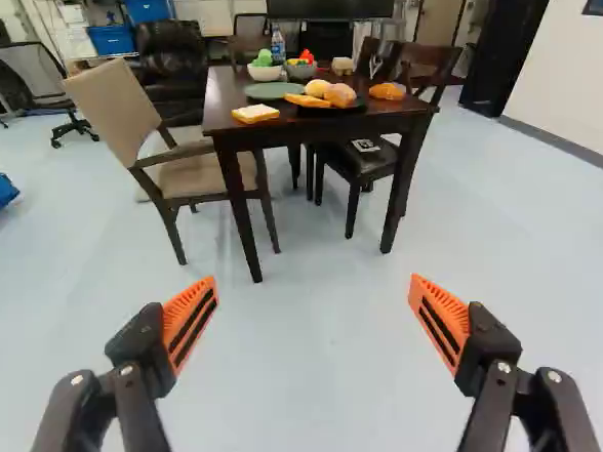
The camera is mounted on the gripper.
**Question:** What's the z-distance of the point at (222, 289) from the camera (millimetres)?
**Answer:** 1149 millimetres or so.

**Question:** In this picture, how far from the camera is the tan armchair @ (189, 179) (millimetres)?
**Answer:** I'd say 1090 millimetres.

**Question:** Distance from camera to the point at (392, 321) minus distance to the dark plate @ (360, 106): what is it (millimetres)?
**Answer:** Around 174 millimetres deeper.

